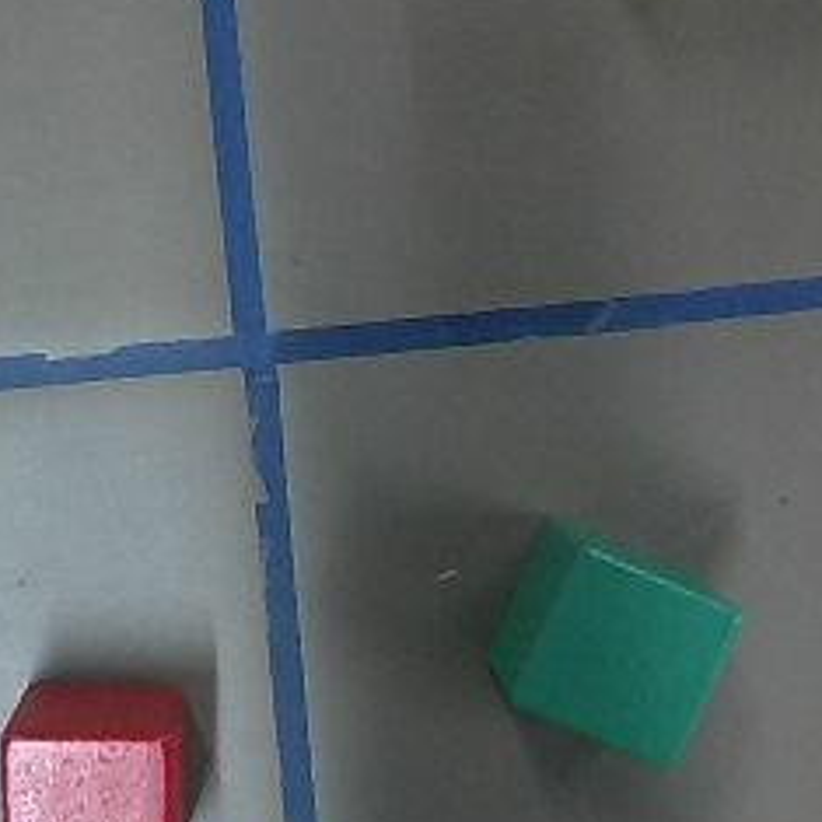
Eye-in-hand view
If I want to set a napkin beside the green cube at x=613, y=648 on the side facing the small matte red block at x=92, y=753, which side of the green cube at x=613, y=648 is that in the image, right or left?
left

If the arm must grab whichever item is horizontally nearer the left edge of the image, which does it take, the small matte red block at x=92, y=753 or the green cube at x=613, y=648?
the small matte red block

